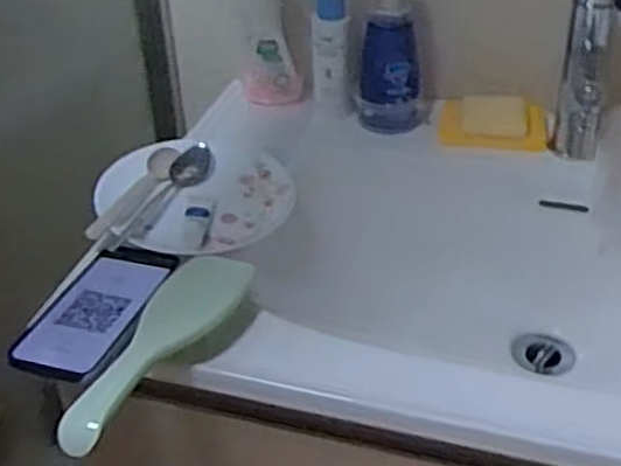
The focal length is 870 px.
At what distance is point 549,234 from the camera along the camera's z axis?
2.931ft

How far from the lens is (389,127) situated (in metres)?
0.922

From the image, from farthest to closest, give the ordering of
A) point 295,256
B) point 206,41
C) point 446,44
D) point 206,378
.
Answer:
point 206,41, point 446,44, point 295,256, point 206,378

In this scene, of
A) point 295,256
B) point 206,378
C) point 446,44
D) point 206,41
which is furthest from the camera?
point 206,41

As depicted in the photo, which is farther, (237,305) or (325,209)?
(325,209)

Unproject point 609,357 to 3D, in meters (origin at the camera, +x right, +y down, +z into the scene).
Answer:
(0.298, 0.124, 0.871)

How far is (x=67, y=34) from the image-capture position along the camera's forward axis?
0.966 metres

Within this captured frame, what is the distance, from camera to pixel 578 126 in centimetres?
75.8

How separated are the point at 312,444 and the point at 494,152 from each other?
484 millimetres

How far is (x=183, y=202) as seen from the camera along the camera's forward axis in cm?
81.3

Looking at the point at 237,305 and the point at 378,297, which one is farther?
the point at 378,297

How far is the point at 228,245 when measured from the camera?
0.786 m

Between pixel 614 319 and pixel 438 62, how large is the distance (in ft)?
1.083

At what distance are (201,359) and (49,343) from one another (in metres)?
0.116

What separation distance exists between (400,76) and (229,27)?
1.050 ft

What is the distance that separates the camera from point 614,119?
2.879 feet

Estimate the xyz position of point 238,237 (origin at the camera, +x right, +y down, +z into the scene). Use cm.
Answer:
(-6.6, 0.4, 80.0)

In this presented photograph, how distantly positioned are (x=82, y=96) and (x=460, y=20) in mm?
461

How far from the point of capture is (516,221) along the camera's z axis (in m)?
0.897

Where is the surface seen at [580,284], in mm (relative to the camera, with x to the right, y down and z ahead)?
(275, 52, 889)

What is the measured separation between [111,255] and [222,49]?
0.451m

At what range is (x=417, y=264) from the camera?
34.97 inches

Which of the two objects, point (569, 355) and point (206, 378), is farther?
point (569, 355)
